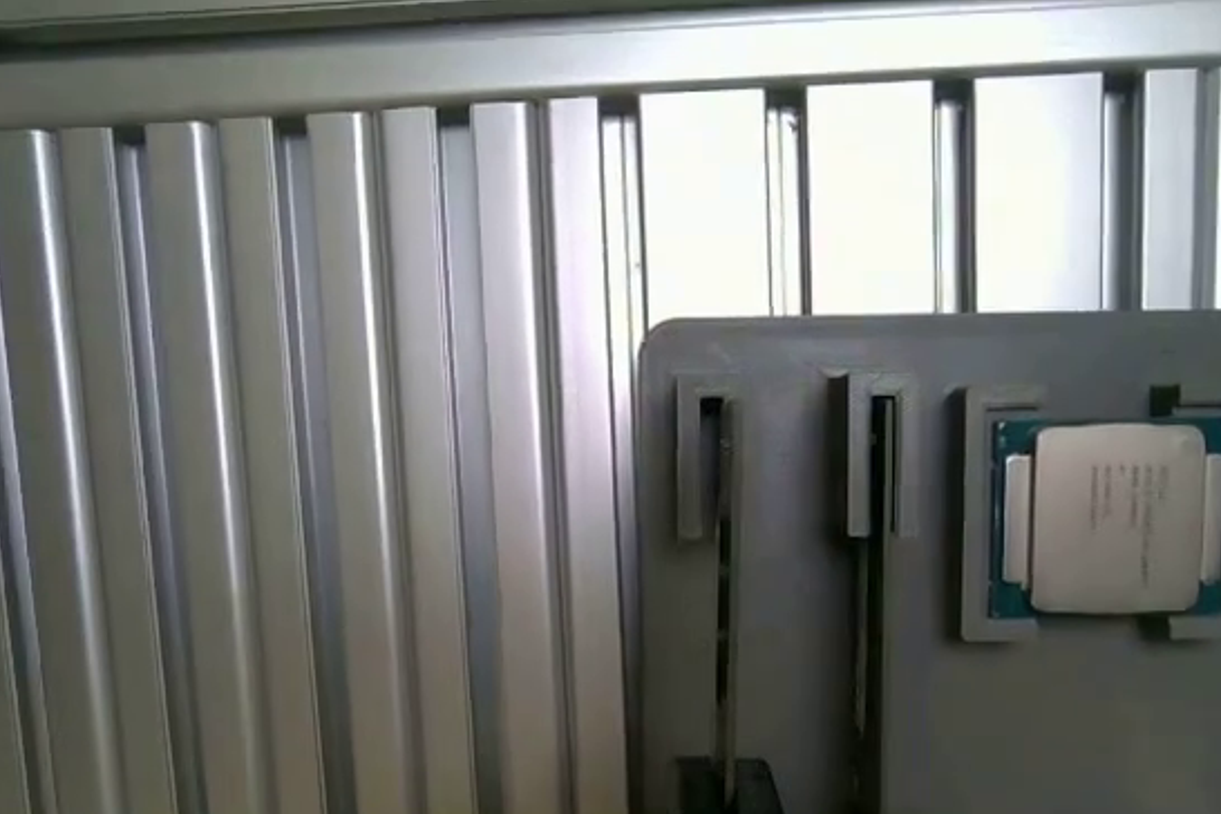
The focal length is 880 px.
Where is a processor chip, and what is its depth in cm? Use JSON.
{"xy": [1119, 488], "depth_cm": 19.1}
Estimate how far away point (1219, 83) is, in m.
0.205
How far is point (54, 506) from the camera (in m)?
0.223
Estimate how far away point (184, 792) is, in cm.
23.0
